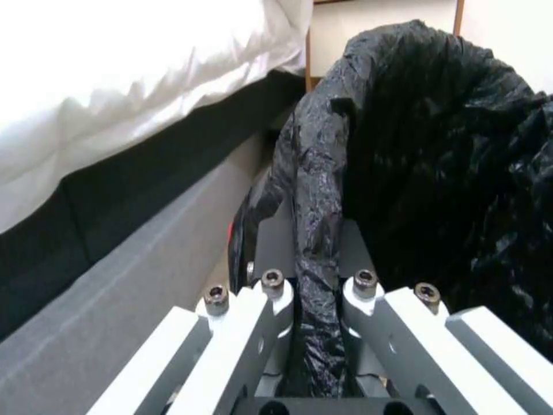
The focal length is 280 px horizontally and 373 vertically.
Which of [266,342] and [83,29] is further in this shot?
[83,29]

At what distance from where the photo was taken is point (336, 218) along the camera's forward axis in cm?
10.1

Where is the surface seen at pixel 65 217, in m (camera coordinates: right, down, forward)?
(-0.262, 0.007, 0.346)

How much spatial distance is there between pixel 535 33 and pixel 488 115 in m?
1.00

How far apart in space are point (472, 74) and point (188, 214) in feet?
1.58

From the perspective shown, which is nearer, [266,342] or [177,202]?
[266,342]

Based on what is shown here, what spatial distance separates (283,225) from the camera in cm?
12.1

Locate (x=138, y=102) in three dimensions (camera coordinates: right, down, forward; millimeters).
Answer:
(-177, -102, 357)

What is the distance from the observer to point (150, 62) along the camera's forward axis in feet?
1.19

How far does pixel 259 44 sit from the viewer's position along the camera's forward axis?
2.010 ft

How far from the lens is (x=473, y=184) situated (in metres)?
0.20

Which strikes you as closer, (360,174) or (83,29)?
(360,174)

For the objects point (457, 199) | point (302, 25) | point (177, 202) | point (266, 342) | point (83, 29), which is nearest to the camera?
point (266, 342)

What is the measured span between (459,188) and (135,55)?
359 millimetres

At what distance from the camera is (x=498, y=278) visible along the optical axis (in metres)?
0.20

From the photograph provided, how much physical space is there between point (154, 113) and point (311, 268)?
0.37 meters

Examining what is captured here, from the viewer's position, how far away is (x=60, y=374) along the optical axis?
0.34 metres

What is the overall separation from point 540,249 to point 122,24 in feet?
1.39

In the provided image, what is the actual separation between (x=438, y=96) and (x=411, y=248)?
0.09 m

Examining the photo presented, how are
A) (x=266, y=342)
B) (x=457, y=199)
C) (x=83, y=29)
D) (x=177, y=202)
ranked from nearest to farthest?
(x=266, y=342), (x=457, y=199), (x=83, y=29), (x=177, y=202)

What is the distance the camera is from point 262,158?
3.492 feet

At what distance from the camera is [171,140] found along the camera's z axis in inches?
19.22

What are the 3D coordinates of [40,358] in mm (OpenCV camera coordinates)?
(-268, 126, 316)
